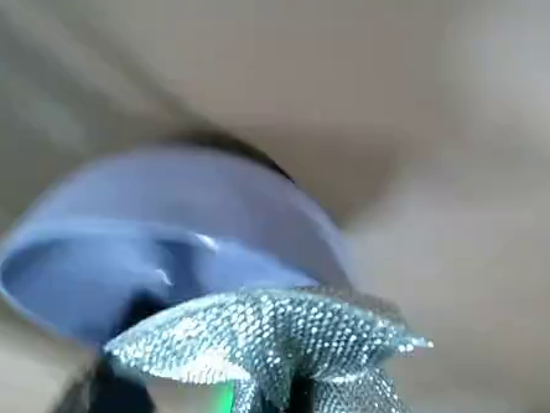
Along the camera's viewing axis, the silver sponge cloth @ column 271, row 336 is 130 mm out.
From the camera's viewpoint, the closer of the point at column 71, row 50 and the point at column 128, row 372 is the point at column 71, row 50.
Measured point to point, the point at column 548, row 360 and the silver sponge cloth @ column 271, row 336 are 294 mm apart.
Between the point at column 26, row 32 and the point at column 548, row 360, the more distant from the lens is the point at column 548, row 360.
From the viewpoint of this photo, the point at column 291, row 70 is 158 mm away.
